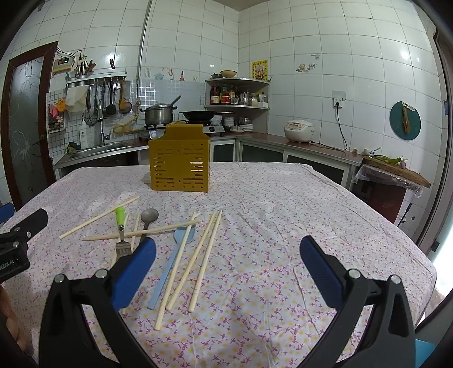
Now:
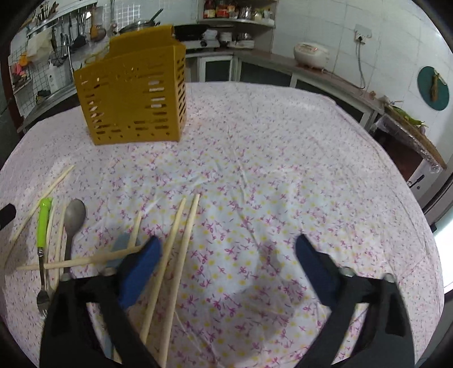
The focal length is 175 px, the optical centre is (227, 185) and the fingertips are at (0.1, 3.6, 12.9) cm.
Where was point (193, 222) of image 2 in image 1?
[219, 219]
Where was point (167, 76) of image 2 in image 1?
[204, 155]
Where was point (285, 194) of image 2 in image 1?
[265, 210]
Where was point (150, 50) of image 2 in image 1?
[196, 140]
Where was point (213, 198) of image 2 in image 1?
[228, 212]
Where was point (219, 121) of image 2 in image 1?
[229, 183]
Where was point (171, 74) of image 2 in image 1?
[206, 155]
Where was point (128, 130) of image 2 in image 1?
[178, 183]
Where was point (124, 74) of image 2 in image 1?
[181, 150]
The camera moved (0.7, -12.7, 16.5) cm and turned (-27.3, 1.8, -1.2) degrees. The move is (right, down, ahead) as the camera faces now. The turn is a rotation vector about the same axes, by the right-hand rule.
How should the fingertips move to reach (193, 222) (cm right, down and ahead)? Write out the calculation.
In image 1: (219, 219)
Lens distortion: small
Without the rotation = (219, 219) rotated by (27.3, -1.8, 1.2) degrees = (213, 134)
Disparity in y = 134 - 222 = -88 px
Pixels from centre = 134 - 185 = -51 px
Depth = (focal length * move down - pixels from centre * move ahead) / disparity = (175 * (-12.7) - (-51) * 16.5) / (-88) = (-2222.5 - (-841.5)) / (-88) = -1381 / (-88) = 15.7 cm
Right of the camera = (x - centre x) * depth / focal length = (193 - 227) * 15.7 / 175 = -3.1 cm
Down from the camera = (y - centre y) * depth / focal length = (222 - 185) * 15.7 / 175 = 3.3 cm
From the fingertips = (right, down, depth) - fingertips = (-3.1, 3.3, 15.7) - (0.1, 3.6, 12.9) = (-3.2, -0.3, 2.8) cm
Between the fingers? no
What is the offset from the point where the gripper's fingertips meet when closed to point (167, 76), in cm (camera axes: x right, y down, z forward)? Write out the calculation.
In image 1: (204, 155)
Lens distortion: too large to triangulate
Depth by eye ~ 16.4 cm
Right of the camera ~ -6.8 cm
Down from the camera ~ -12.6 cm
From the fingertips = (right, down, depth) - fingertips = (-6.8, -12.6, 16.4) - (0.1, 3.6, 12.9) = (-6.9, -16.2, 3.5) cm
Between the fingers? no
